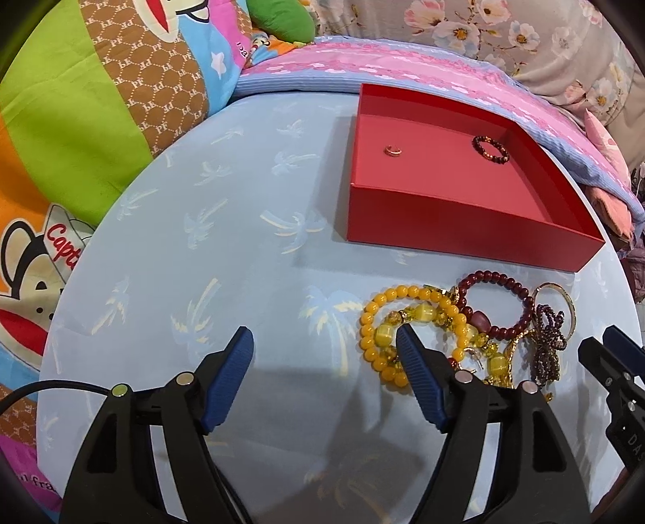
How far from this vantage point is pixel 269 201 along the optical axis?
0.648 feet

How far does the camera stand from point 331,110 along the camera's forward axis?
31.6 cm

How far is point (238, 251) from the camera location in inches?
6.62

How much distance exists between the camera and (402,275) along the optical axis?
0.510ft

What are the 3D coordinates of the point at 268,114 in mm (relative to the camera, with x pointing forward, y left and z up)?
(314, 80, 217)

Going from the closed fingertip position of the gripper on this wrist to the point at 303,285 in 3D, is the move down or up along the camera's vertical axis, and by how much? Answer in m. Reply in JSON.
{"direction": "up", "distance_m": 0.020}

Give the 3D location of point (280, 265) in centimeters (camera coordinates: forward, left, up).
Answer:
(16.2, 2.8, -0.2)

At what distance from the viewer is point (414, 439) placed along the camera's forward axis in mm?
98

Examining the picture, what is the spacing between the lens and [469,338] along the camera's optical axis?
125mm

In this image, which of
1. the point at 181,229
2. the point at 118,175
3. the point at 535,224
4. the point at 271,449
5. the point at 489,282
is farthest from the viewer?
the point at 118,175

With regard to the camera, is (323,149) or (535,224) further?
(323,149)

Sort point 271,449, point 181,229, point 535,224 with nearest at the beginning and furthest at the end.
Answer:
1. point 271,449
2. point 535,224
3. point 181,229

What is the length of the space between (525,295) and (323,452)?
0.559 ft

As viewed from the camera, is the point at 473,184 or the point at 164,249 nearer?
the point at 164,249

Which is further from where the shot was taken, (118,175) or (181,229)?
(118,175)

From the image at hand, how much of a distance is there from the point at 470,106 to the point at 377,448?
384mm

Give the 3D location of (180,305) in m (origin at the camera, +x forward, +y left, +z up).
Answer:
(0.143, 0.094, -0.029)

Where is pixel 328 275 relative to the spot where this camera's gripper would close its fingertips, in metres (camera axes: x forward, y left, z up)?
(0.026, -0.004, 0.026)

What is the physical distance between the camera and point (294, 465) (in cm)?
9.2

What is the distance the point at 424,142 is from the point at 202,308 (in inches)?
11.18

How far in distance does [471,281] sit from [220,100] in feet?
1.465

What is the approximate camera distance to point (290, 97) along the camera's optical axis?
36.1cm

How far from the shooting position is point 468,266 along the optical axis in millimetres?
158

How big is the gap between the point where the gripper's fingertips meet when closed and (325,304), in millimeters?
17

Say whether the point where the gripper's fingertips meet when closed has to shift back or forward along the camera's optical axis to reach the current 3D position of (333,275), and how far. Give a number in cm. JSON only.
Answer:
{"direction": "forward", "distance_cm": 2.6}

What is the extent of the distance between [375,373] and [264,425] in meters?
0.065

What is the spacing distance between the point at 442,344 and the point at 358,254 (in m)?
0.079
